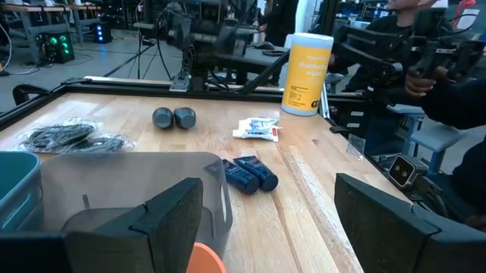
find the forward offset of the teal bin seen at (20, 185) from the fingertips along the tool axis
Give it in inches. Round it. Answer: 4 inches
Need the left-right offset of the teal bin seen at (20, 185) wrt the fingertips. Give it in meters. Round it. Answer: left by 0.22 meters
